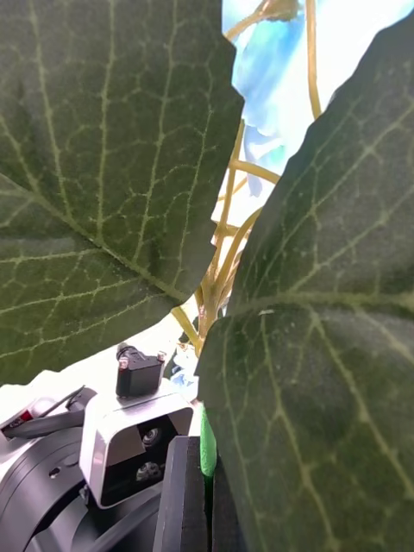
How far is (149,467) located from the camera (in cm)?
13.8

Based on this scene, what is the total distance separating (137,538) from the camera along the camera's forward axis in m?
0.144

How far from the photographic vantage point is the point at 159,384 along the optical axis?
146 millimetres

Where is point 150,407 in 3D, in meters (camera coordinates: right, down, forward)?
(-0.021, 0.051, 0.133)

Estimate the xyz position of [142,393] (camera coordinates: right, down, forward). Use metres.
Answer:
(-0.025, 0.048, 0.140)

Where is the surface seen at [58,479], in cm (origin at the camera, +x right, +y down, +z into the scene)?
(-7.7, 10.8, 17.9)

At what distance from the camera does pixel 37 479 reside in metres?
0.183

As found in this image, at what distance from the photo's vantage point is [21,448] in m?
0.221

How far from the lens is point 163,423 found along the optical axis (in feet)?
0.437

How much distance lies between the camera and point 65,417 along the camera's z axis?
239 mm

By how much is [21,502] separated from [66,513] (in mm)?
31

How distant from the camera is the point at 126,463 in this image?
128 mm

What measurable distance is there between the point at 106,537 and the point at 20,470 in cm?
8.1

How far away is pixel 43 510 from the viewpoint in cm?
16.3
